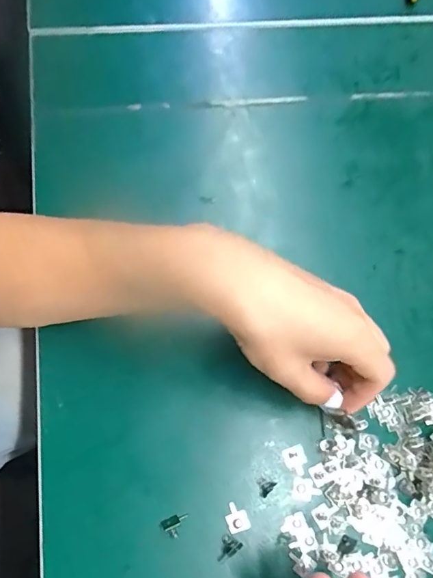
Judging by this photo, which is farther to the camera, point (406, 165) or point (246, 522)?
point (406, 165)

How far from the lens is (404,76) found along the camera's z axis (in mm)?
465

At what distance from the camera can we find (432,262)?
39.0 cm

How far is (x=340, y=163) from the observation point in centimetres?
42.3

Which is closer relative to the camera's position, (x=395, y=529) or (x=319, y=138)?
(x=395, y=529)

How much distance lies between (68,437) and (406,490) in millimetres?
245

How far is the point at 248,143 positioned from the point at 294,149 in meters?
0.039

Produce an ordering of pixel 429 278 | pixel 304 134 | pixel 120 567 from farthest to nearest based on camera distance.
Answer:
pixel 304 134
pixel 429 278
pixel 120 567

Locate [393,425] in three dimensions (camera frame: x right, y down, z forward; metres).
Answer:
(0.130, 0.103, 0.332)

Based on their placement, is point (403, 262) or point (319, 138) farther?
point (319, 138)

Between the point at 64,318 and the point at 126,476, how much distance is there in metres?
0.120

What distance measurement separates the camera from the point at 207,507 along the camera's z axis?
11.51 inches

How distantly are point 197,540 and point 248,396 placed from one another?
107 mm

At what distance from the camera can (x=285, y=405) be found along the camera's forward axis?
0.324m

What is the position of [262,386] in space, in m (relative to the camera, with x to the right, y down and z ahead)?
(0.033, 0.073, 0.325)

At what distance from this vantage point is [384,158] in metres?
0.429

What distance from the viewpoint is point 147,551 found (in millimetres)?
280

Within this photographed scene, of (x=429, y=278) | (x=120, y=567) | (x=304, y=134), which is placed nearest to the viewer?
(x=120, y=567)

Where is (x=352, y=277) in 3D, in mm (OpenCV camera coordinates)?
(106, -3, 380)

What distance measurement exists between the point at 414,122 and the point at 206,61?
18.6cm

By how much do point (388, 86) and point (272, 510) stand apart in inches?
14.81

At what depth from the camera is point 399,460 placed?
0.320m

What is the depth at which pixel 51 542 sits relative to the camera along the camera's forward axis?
0.273 m
